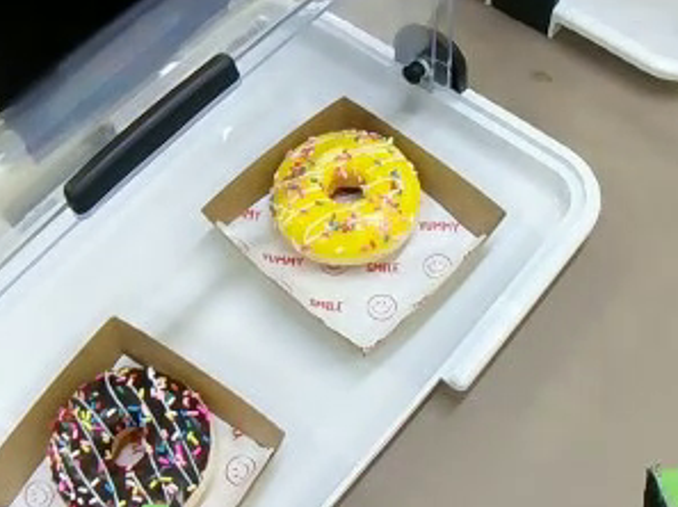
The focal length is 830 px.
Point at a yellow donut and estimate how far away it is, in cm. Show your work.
Location: (366, 227)
Edge pixels: (272, 197), (418, 197)
Span in pixels = 418 - 272 = 146 px
Real span ≈ 9.0 cm
Distance from the camera = focal length · real span / span in pixels = 830 · 9.0 / 146 = 51.2 cm
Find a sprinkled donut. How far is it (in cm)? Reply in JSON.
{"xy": [131, 435], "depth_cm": 42.1}
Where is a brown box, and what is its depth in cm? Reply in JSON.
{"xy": [19, 455], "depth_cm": 43.1}
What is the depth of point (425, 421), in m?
0.47
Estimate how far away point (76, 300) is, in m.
0.50
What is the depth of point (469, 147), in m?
0.55
